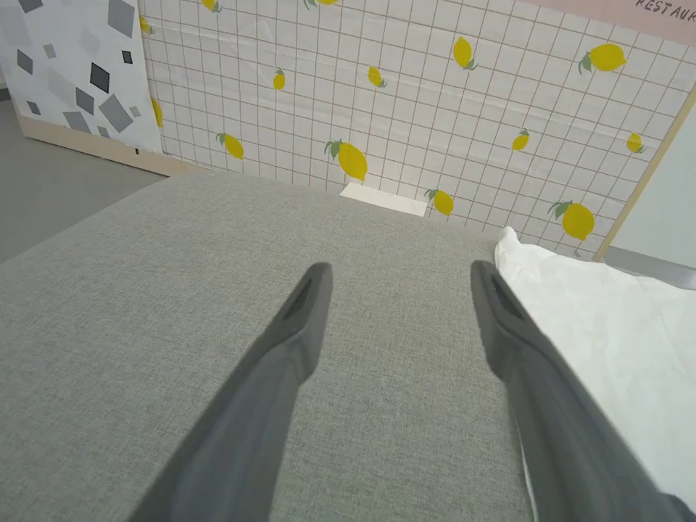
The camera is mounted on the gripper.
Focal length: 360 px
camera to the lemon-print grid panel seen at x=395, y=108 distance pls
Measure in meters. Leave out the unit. 0.833
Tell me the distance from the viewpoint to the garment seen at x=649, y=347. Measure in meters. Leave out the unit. 0.269
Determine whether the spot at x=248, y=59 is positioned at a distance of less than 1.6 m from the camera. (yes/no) yes
